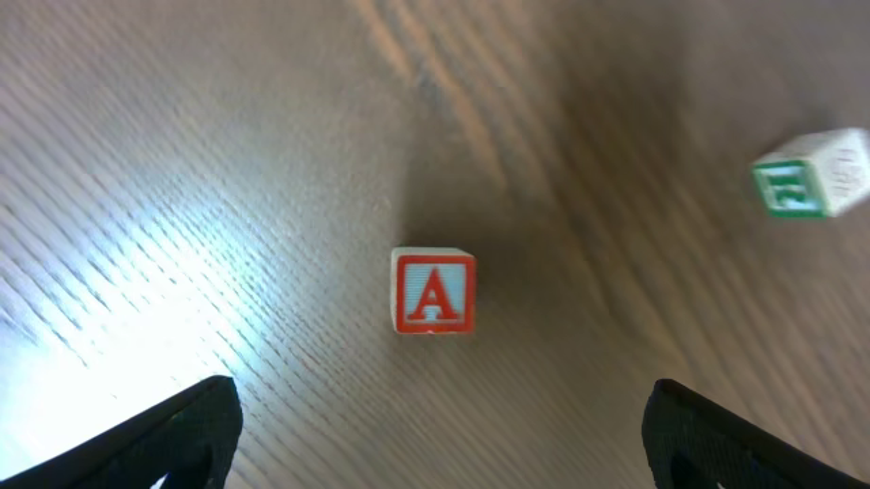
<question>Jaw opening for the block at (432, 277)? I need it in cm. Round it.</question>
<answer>The block at (432, 277) measures 3 cm across.</answer>
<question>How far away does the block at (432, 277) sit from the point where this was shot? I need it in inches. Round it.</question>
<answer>Relative to the camera, the block at (432, 277) sits at a depth of 7 in.</answer>
